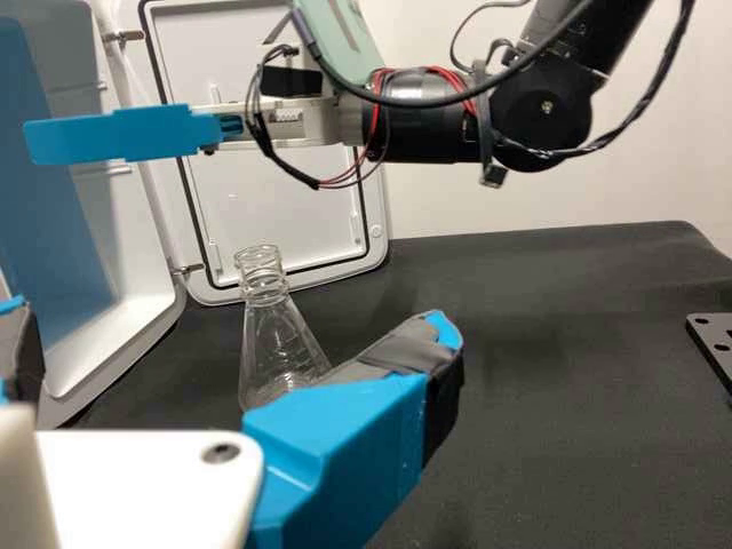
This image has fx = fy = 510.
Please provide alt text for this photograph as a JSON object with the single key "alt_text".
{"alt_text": "A clear glass conical flask in front of an open white door or lid, with a blue and grey gripper finger in the foreground and a black robotic arm above."}
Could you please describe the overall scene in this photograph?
A clear conical glass flask stands on a dark surface, with a blue and grey gripper finger in the foreground. Above it, a black robotic arm with exposed wires and a blue fingertip extends in from the upper right. An open white door or lid with a dark seal is visible behind the flask, against a pale wall.
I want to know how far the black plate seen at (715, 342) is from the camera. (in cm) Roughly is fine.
40 cm
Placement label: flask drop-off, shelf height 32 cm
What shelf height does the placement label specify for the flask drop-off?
The label specifies a shelf height of 32 cm.
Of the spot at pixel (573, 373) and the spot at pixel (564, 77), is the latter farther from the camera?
no
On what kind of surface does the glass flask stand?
A black, cloth-like surface
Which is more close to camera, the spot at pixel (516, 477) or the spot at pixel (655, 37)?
the spot at pixel (516, 477)
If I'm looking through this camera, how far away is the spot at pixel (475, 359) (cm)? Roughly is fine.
45 cm
